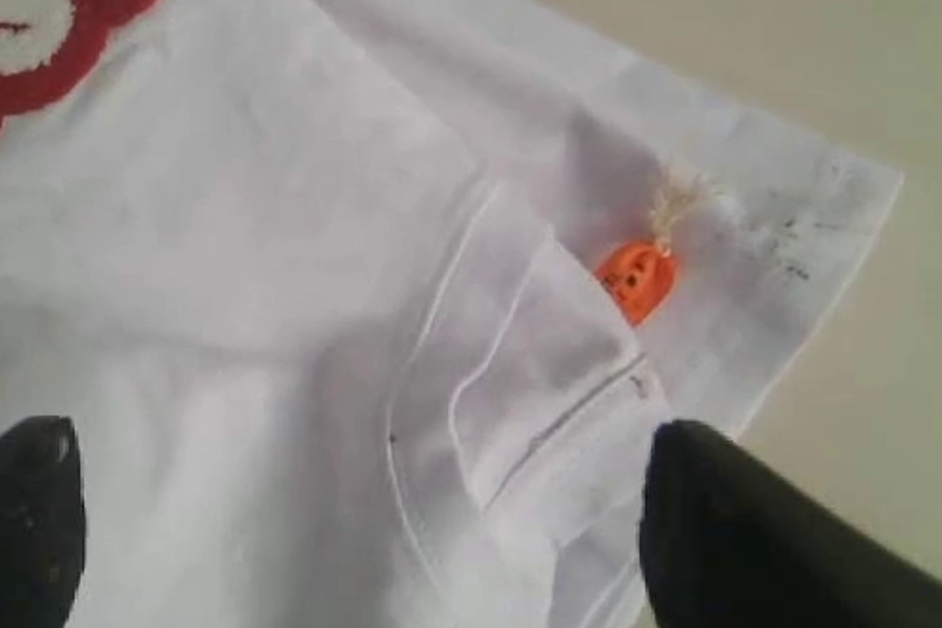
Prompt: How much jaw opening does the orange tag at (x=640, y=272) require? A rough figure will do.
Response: 0.02 metres

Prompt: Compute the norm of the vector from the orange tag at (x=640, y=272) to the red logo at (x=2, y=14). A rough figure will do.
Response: 0.19 metres

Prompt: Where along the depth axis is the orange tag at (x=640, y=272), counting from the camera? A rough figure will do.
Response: 0.25 metres

